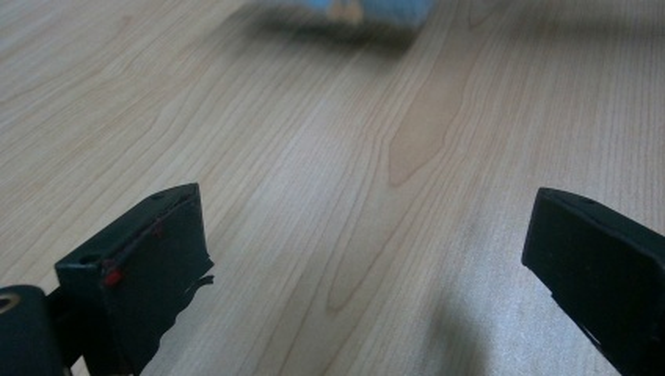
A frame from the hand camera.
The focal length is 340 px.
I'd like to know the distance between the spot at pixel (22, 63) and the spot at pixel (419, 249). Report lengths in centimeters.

27.0 centimeters.

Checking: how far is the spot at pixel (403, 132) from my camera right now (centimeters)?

16.4 centimeters.

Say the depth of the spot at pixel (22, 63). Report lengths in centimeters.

21.8 centimeters.

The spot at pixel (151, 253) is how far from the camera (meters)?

0.069 meters.

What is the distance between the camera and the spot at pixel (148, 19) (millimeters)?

237 millimeters.

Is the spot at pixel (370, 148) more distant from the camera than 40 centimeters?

No.

